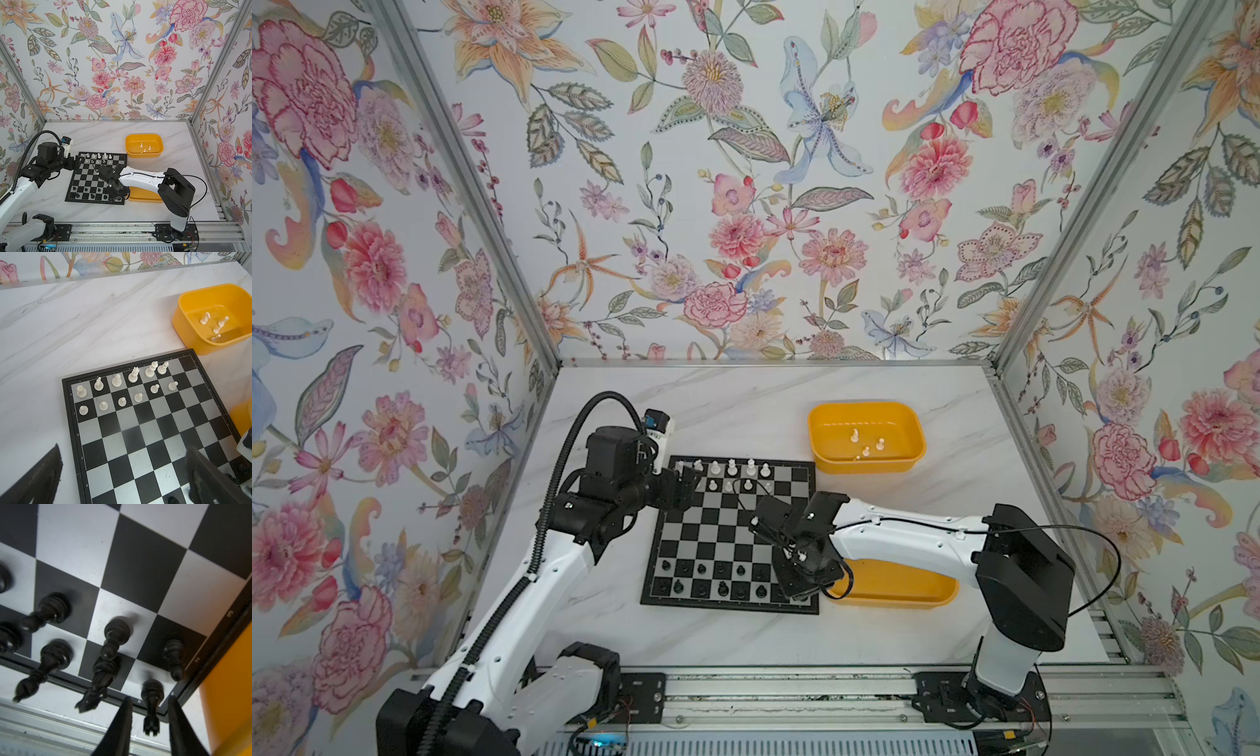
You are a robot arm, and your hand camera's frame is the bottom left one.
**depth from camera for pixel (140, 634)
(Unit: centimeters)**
About 9.1 centimeters.

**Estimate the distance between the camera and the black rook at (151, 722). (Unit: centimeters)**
About 9.0 centimeters.

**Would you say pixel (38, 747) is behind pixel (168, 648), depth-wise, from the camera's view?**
Yes.

